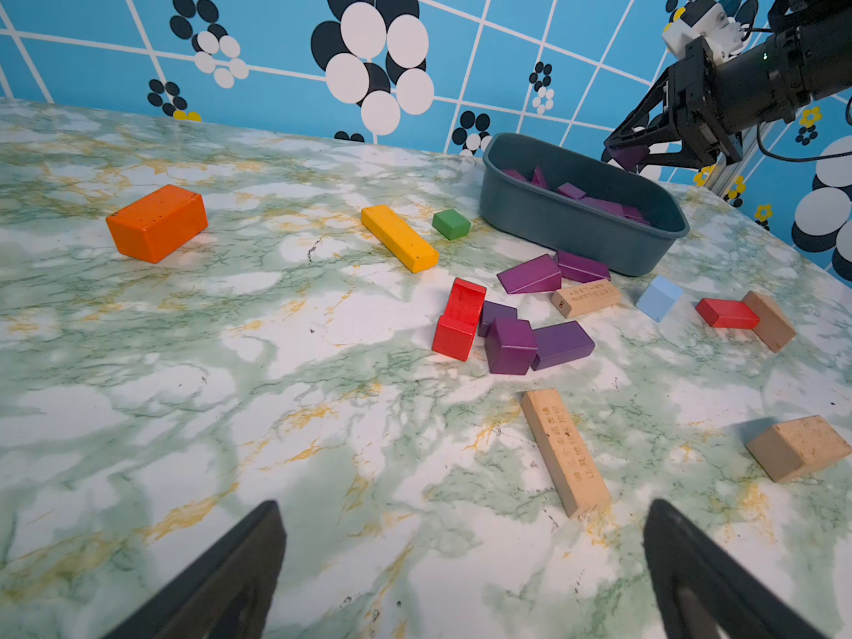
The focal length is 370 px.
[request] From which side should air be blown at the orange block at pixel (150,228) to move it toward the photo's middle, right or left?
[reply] left
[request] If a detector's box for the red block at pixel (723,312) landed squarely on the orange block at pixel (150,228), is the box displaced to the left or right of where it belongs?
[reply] left
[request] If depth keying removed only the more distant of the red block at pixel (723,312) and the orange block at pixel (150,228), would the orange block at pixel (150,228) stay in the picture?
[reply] yes
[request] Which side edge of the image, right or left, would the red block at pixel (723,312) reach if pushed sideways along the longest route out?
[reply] left
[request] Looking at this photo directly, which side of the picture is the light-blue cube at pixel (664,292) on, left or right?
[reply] right
